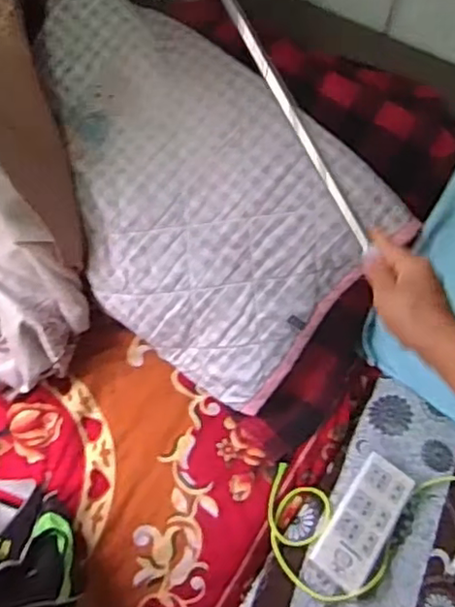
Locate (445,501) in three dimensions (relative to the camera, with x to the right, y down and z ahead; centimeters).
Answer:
(32.2, 28.8, 99.8)

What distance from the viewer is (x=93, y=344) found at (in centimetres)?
111.0

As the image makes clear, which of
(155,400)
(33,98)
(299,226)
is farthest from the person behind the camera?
(155,400)

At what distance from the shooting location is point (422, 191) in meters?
0.958

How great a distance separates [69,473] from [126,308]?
257 millimetres

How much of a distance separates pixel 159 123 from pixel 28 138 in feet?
0.656

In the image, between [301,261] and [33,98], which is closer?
[33,98]

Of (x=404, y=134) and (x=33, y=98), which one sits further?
(x=404, y=134)

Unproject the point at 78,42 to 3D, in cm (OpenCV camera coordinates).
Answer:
(-23.7, -41.3, 95.5)

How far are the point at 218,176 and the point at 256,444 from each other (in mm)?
422

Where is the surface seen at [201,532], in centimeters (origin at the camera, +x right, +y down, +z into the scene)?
(-3.8, 31.7, 94.6)

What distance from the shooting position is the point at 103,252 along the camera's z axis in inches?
39.80

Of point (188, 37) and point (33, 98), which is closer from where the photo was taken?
point (33, 98)

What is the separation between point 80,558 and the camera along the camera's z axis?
0.909m

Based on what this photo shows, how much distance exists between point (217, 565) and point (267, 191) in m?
0.531

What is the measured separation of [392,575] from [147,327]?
49.7 centimetres

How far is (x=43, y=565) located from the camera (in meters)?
0.761

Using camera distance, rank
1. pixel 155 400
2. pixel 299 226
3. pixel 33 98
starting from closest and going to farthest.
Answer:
pixel 33 98
pixel 299 226
pixel 155 400

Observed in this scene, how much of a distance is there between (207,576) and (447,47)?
893mm

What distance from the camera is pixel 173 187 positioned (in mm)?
966

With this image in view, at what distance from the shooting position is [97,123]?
97.6cm

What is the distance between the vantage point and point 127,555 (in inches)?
36.04

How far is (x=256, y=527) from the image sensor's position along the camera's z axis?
38.07 inches
